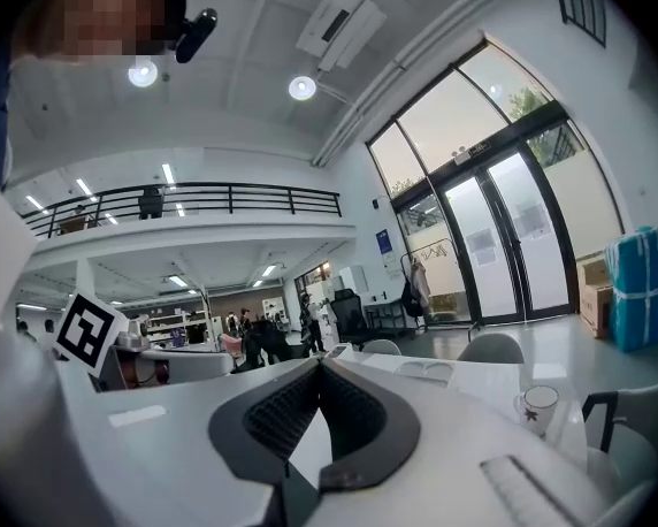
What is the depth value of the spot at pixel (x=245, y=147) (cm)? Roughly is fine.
325

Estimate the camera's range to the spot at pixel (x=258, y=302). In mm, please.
5565

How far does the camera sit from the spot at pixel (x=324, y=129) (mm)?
4132

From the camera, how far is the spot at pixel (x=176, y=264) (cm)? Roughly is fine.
295

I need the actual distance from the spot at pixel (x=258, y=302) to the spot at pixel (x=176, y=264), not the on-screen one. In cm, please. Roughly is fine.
305

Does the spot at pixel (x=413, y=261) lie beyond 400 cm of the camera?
no

